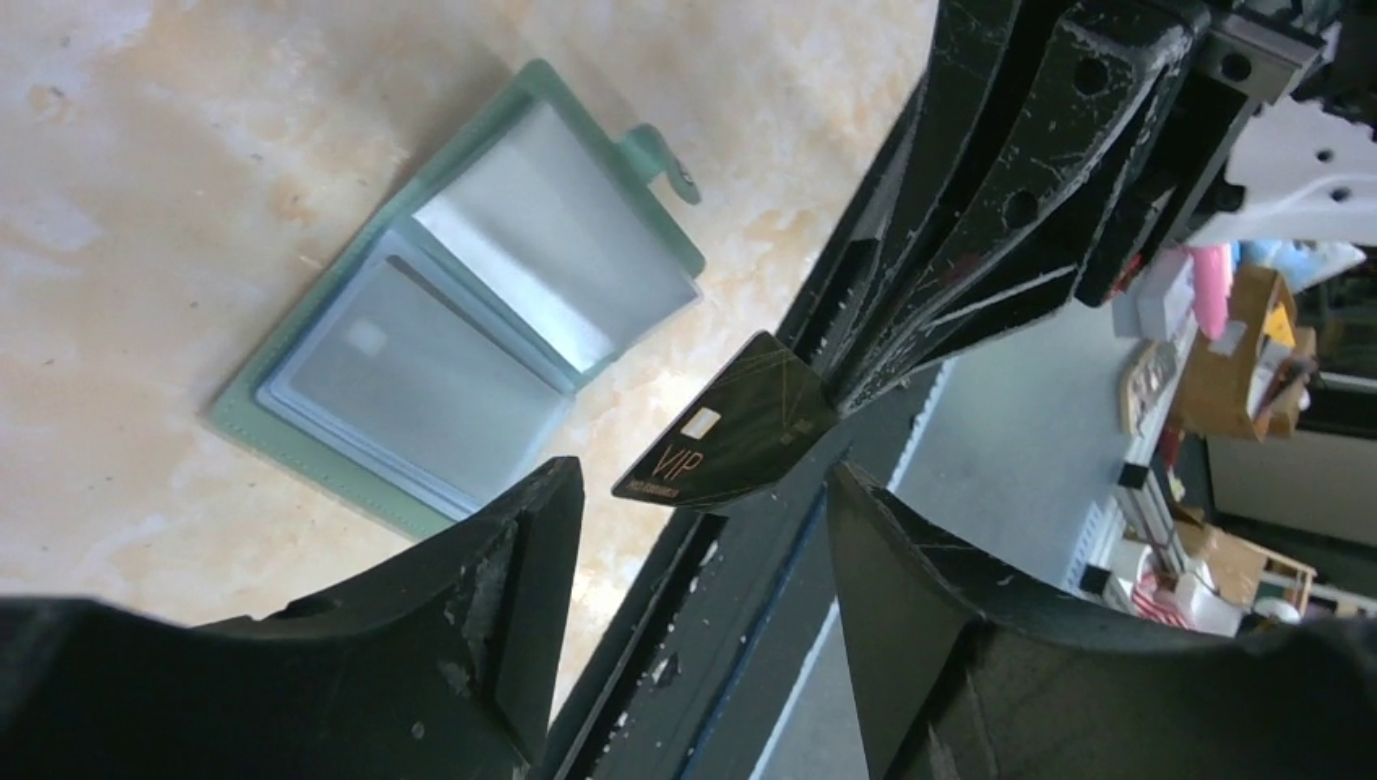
[request] how wide would u say the dark credit card is
Report lengths in millimeters. Roughly is fine. Write numbers in words.
[reply] Fifty-three millimetres
